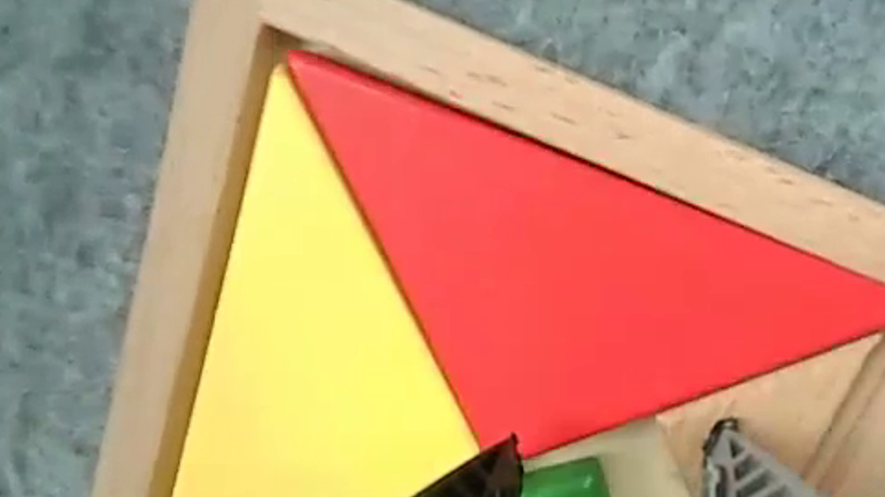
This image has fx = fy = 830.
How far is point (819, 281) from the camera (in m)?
0.116
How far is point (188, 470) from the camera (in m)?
0.136
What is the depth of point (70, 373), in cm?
14.3
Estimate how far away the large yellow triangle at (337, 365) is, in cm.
12.7
